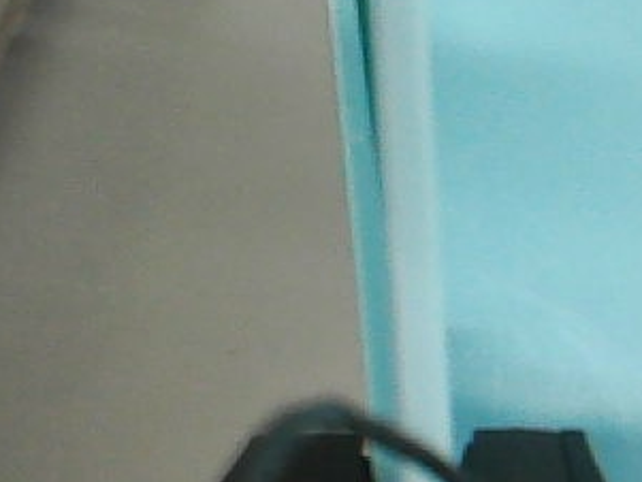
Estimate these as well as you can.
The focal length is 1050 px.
Q1. Which is at a greater distance from the camera, the spot at column 434, row 468 or the spot at column 549, row 387?
A1. The spot at column 549, row 387.

Q2. Which is at a greater distance from the camera, the spot at column 436, row 429 or the spot at column 547, row 114?
A2. The spot at column 547, row 114.

Q3. Does the spot at column 457, row 163 lie beyond 4 inches of the camera? True or false?
A3. True.

Q4. Estimate the distance from the camera to the spot at column 478, row 297. Report lengths in inches.
A4. 7 inches.

Q5. Would you say the spot at column 504, row 186 lies more than 20 inches from where the camera is? True or false?
A5. False.

Q6. Can you measure the spot at column 478, row 297 to the spot at column 457, row 163? Report lengths in inches.
A6. 1 inch.

